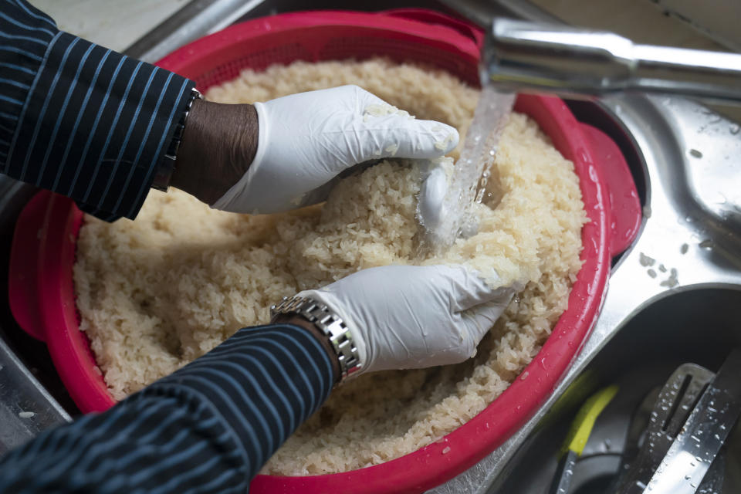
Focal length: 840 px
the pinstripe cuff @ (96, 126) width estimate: 99 millimetres
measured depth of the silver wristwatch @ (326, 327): 519 millimetres
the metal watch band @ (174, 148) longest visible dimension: 74 millimetres
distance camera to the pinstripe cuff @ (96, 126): 552 millimetres
